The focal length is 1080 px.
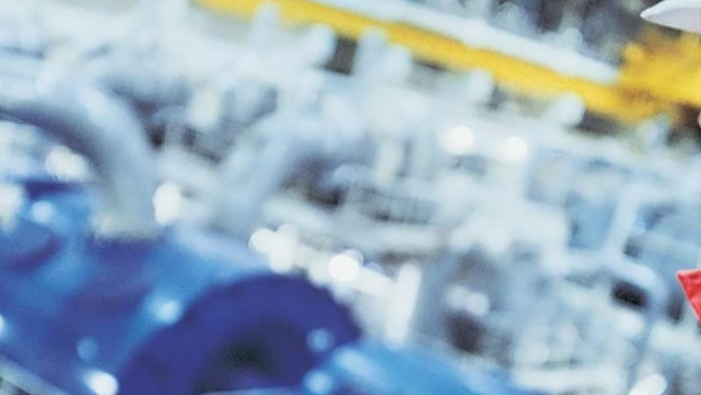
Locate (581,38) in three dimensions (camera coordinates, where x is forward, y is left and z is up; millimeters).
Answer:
(28871, -6163, 4256)

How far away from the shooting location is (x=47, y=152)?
10687 millimetres

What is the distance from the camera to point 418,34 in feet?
75.0

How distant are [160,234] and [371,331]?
3818mm

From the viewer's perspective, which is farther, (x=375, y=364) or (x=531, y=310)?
(x=531, y=310)

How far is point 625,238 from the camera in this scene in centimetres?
1238

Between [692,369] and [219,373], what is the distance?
167 inches

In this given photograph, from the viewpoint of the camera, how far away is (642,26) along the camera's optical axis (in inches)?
1070

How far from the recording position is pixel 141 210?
8149 millimetres

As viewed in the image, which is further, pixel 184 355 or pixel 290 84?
pixel 290 84

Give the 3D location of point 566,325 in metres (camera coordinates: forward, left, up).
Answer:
(10.94, -2.18, -1.29)

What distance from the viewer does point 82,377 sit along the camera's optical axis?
7.43 m

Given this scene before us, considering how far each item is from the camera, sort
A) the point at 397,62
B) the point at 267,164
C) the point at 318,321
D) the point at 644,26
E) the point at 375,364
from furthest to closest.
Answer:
the point at 644,26, the point at 397,62, the point at 267,164, the point at 318,321, the point at 375,364

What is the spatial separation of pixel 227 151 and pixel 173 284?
5.81 m

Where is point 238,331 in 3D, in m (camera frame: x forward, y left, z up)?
(7.90, 0.82, -0.97)

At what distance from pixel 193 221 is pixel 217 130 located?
2.97 meters

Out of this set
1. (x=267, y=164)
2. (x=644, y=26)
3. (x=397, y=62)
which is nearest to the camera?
(x=267, y=164)

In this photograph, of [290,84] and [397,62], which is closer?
[290,84]

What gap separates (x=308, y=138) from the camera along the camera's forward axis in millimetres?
10304

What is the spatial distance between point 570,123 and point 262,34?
1339 centimetres

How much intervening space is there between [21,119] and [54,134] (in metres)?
0.32

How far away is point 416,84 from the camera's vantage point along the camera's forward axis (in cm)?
2290

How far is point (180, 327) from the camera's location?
753cm
